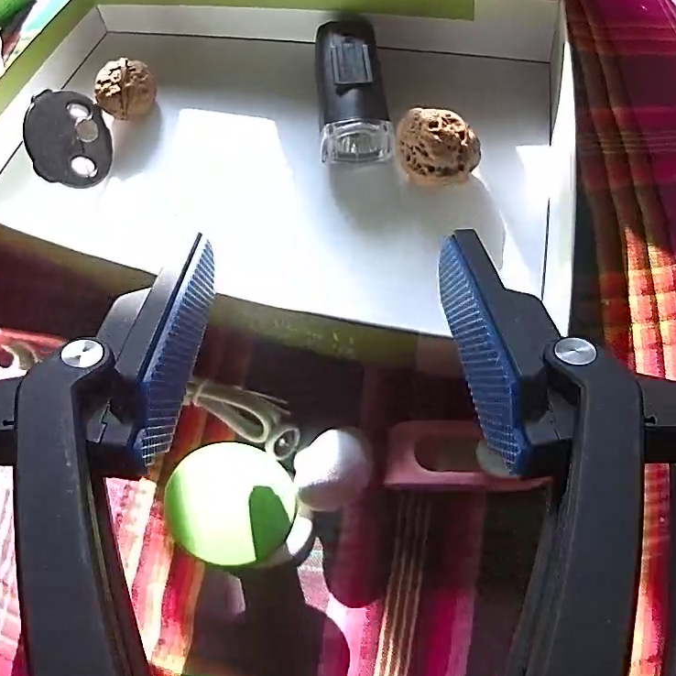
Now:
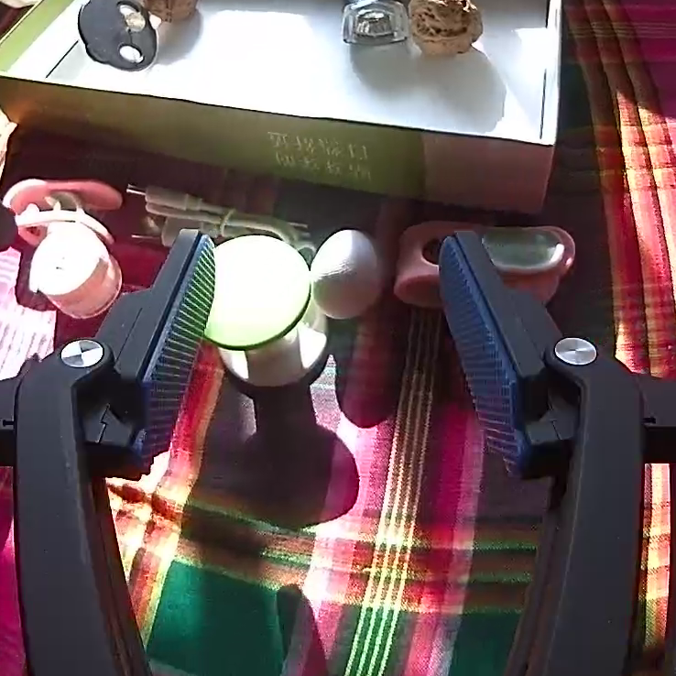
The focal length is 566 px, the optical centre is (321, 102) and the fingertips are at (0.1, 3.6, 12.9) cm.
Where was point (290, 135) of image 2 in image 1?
[267, 317]
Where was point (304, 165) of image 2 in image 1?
[282, 336]
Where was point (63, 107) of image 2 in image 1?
[11, 241]
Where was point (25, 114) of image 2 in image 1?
out of view
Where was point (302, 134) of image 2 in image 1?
[280, 319]
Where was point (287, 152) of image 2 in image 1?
[262, 326]
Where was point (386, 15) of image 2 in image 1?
[369, 134]
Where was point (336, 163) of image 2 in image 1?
[318, 341]
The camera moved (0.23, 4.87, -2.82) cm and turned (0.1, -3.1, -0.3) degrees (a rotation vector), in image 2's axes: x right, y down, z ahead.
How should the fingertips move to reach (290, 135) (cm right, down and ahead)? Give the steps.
In image 1: (267, 317)
Lens distortion: small
Without the rotation = (267, 317) rotated by (-0.1, 3.1, 0.3) degrees = (297, 317)
Shift in y = 317 − 135 = 182 px
Pixels from centre = 317 − 102 = 215 px
Depth = (focal length × move down − pixels from centre × move ahead) / shift = (566 × 4.87 − 215 × (-2.82)) / 182 = (2756.42 − (-606.3)) / 182 = 3362.72 / 182 = 18.5 cm
Right of the camera = (x − centre x) × depth / focal length = (290 − 321) × 18.5 / 566 = -1.0 cm
Down from the camera = (y − centre y) × depth / focal length = (135 − 102) × 18.5 / 566 = 1.1 cm
From the fingertips = (right, down, depth) − fingertips = (-1.0, 1.1, 18.5) − (0.1, 3.6, 12.9) = (-1.1, -2.5, 5.6) cm
Would closing now pinch that exact spot? no
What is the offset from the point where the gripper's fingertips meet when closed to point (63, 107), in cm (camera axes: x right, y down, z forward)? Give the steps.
In image 1: (11, 241)
Lens distortion: too large to triangulate
Estimated depth ≈ 21.4 cm
Right of the camera ≈ -10.5 cm
Down from the camera ≈ 0.2 cm
From the fingertips = (right, down, depth) − fingertips = (-10.5, 0.2, 21.4) − (0.1, 3.6, 12.9) = (-10.6, -3.4, 8.5) cm
Would closing now pinch that exact spot? no
